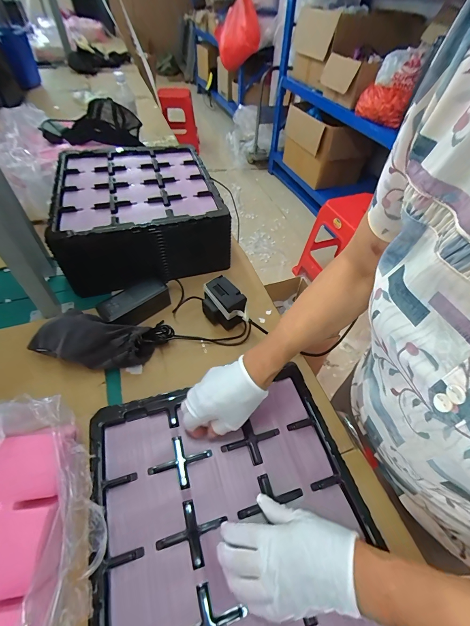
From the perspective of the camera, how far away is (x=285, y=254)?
1.82 meters

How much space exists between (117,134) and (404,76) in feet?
4.16

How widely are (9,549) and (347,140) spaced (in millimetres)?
2118

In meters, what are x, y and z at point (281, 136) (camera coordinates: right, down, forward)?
(0.363, -1.384, 2.231)

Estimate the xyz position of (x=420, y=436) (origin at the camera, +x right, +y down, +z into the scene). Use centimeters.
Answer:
(15.7, 10.5, 24.1)

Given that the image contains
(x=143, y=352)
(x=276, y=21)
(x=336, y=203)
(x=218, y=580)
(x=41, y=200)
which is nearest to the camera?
(x=218, y=580)

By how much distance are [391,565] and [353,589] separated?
0.04 m

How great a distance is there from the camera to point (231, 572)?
306mm

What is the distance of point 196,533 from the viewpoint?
1.145 feet

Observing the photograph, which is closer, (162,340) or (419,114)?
(419,114)

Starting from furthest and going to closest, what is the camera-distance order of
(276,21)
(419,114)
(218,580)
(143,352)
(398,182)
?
(276,21)
(143,352)
(218,580)
(398,182)
(419,114)

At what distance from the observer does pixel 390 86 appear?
50.85 inches

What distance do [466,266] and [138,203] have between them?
57.2 cm

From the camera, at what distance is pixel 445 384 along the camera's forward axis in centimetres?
19.7

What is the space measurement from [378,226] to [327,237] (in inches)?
56.86

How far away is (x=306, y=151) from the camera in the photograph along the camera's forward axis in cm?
180.1

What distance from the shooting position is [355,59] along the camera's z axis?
4.779ft

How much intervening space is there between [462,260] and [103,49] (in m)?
2.84

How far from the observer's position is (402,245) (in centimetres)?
23.2

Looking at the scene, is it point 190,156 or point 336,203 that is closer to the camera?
point 190,156

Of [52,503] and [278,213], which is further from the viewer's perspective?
[278,213]

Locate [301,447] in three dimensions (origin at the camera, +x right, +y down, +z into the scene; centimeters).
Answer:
(10.2, 20.6, 43.8)

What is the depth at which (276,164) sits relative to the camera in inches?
93.31
